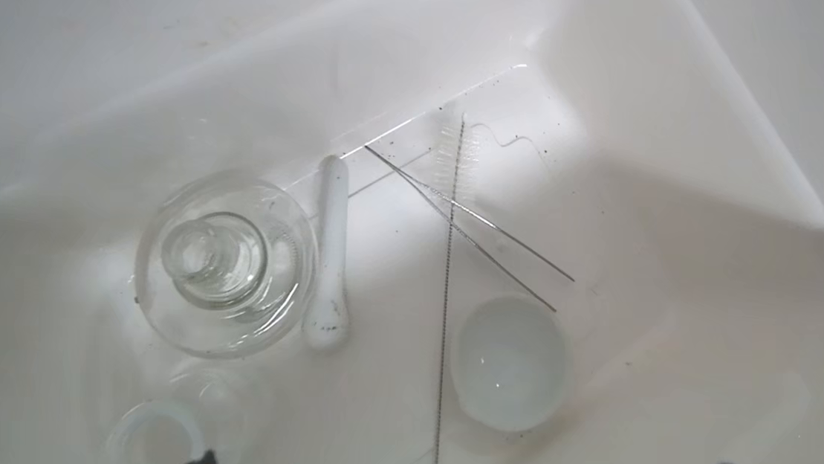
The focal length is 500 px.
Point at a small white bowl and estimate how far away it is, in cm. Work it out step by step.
Pixel: (511, 361)
Edges: (455, 354), (569, 375)
Apparent size = sqrt((569 - 455)^2 + (375 - 354)^2) = 116 px
Actual size: about 6.7 cm
Depth = focal length * actual size / apparent size = 500 * 6.7 / 116 = 28.9 cm
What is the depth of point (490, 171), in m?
0.304
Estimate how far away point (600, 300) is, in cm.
29.7
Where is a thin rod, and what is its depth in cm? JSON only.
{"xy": [446, 303], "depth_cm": 28.3}
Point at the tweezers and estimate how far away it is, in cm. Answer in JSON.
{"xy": [491, 227], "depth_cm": 29.6}
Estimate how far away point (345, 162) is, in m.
0.291
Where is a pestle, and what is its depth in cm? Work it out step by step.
Pixel: (331, 249)
Edges: (325, 158), (325, 349)
Apparent size = 349 - 158 = 191 px
Actual size: about 10.0 cm
Depth = focal length * actual size / apparent size = 500 * 10.0 / 191 = 26.2 cm
